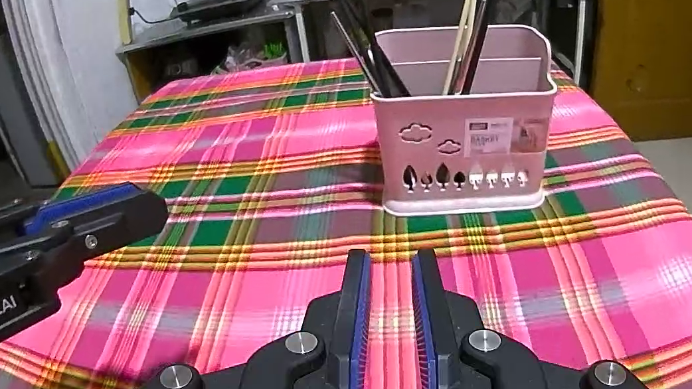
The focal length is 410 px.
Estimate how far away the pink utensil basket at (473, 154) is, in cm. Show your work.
Real size ≈ 13.9 cm
Opposite edges: (376, 123), (550, 116)
Apparent size = √((550 − 376)² + (123 − 116)²) = 174 px
Depth = focal length × real size / apparent size = 410 × 13.9 / 174 = 32.8 cm
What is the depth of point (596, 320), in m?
0.24
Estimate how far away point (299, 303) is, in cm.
28.4
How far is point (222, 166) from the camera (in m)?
0.46
